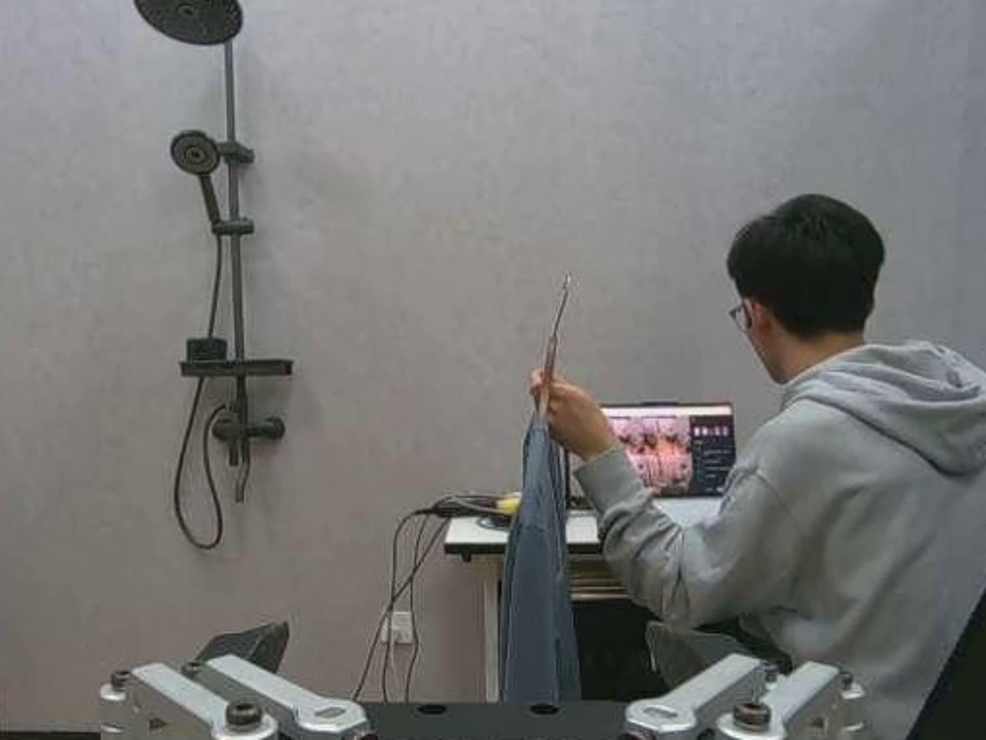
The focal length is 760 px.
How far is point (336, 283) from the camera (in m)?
2.018
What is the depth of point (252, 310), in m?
2.046
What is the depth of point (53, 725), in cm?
223.3
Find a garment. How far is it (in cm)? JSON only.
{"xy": [874, 506], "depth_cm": 90.7}
